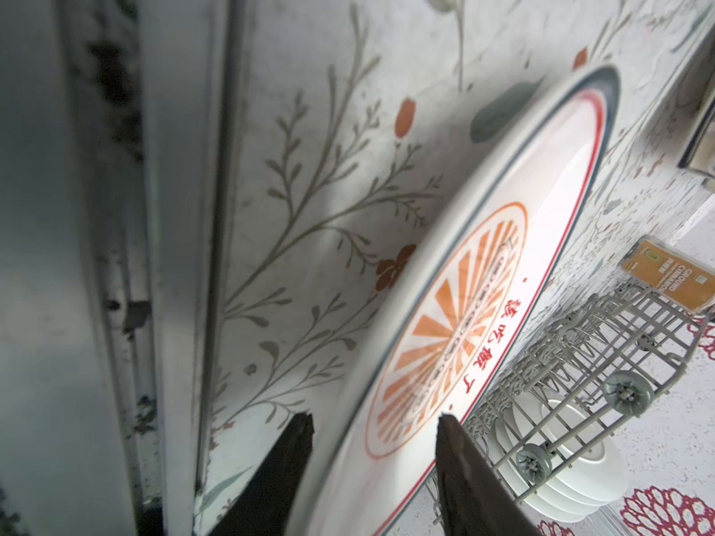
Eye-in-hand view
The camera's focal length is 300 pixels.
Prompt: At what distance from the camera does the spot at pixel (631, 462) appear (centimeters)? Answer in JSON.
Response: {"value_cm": 60.1}

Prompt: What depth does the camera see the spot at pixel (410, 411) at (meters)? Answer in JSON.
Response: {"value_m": 0.125}

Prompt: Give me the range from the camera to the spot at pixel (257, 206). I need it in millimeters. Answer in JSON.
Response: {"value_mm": 66}

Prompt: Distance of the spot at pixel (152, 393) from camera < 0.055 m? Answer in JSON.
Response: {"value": false}

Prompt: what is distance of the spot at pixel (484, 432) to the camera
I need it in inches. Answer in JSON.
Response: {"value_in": 15.5}

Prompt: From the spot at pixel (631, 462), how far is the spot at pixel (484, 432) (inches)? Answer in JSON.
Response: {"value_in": 19.2}

